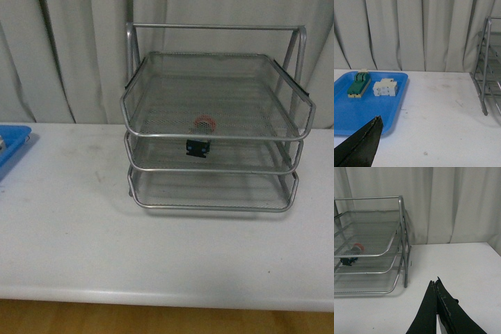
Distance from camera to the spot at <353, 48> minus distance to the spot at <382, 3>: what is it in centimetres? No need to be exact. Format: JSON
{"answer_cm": 12}
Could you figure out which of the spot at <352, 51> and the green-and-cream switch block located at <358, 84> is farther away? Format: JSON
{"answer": "spot at <352, 51>"}
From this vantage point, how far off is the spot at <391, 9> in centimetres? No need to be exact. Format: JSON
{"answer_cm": 60}
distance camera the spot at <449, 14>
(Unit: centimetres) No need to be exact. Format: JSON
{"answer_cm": 60}
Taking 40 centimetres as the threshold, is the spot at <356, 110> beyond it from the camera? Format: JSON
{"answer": true}
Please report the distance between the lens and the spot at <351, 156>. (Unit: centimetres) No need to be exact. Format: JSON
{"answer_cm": 7}
